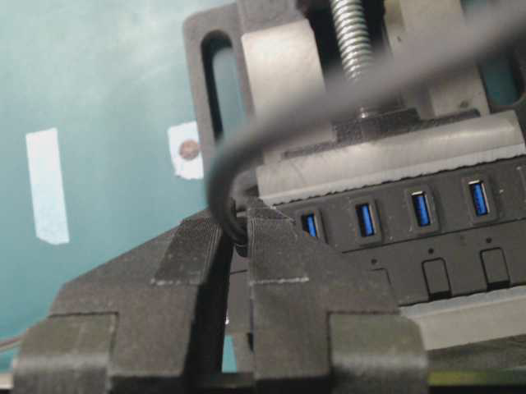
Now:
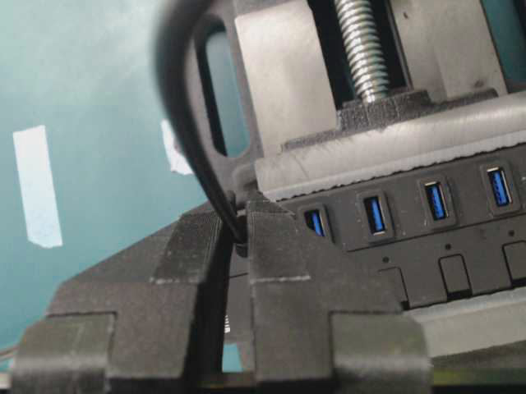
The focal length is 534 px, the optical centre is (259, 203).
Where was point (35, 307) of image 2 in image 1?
[40, 300]
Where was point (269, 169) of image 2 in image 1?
[270, 176]
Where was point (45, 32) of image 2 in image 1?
[61, 41]
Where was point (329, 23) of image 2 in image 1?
[328, 42]
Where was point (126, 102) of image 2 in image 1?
[136, 109]
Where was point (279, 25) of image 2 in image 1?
[282, 43]
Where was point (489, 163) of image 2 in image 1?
[470, 176]
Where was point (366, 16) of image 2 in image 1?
[362, 38]
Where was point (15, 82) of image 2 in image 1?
[30, 86]
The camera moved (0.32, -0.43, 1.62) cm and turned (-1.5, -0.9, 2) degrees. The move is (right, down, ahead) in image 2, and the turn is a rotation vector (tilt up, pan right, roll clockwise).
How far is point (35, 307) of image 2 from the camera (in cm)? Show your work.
In image 1: (40, 300)
Lens distortion: small
With the camera's turn undone = (40, 300) rotated by (1.5, 0.9, -2) degrees = (54, 292)
Shift in x = 54 - 35 = 19 px
Pixels from centre = 54 - 259 = -205 px
Depth = (focal length * move right - pixels from centre * move ahead) / shift = (534 * 0.32 - (-205) * 1.62) / 19 = (170.88 - (-332.1)) / 19 = 502.98 / 19 = 26.5 cm
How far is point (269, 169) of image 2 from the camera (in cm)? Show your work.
In image 1: (270, 176)
Lens distortion: small
With the camera's turn undone = (270, 176) rotated by (1.5, 0.9, -2) degrees = (277, 161)
Shift in x = 277 - 269 = 8 px, too small to triangulate
Depth ~ 19.4 cm
